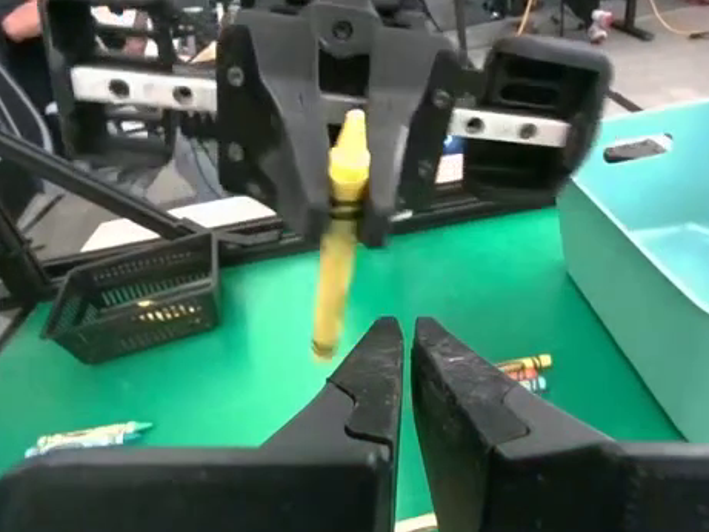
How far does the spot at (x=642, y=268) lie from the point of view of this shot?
27.2cm

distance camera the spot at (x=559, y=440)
6.0cm

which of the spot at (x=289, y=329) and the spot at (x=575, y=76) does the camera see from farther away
The spot at (x=289, y=329)

